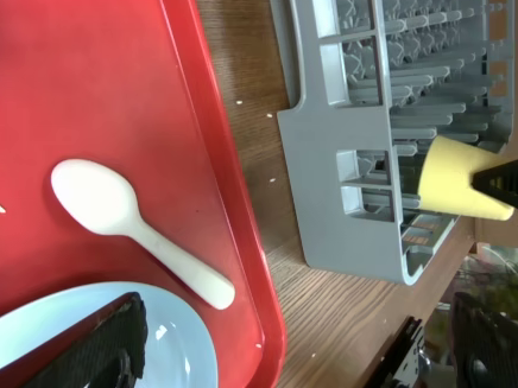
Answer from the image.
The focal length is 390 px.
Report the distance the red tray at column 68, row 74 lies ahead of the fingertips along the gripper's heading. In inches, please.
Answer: 5.2 inches.
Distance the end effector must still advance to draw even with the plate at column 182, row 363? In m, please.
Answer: 0.109 meters.
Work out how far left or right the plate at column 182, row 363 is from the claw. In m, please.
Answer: Left: 0.081 meters.
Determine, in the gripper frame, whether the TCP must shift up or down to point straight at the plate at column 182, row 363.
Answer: Down.
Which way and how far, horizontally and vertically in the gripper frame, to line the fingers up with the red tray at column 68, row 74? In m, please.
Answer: Left: 0.121 meters, up: 0.032 meters.
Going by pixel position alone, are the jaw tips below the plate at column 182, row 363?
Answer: No.
